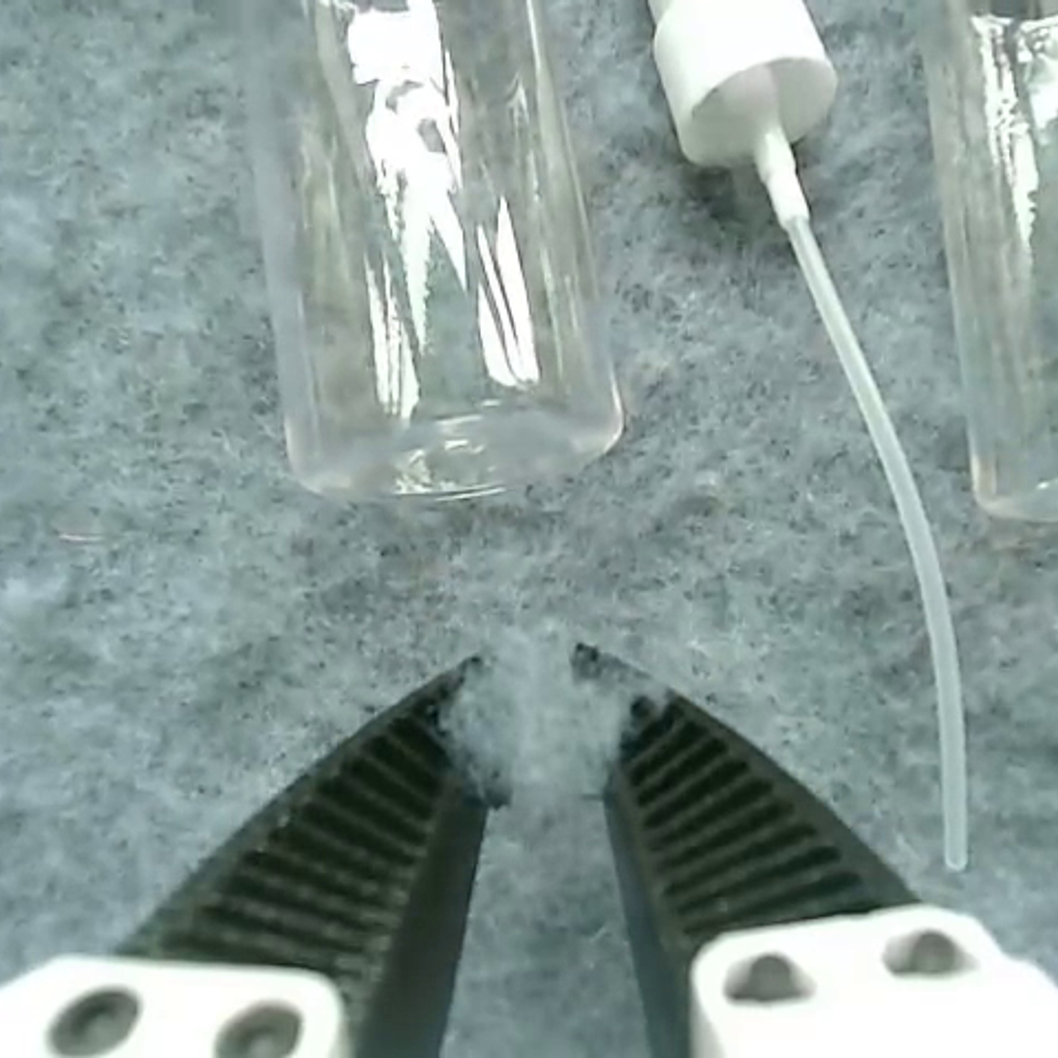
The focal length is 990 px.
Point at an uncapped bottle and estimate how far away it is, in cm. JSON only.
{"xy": [426, 241], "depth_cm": 12.3}
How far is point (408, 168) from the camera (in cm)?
12.4
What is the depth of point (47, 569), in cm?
14.6
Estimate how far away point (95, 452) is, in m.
0.15
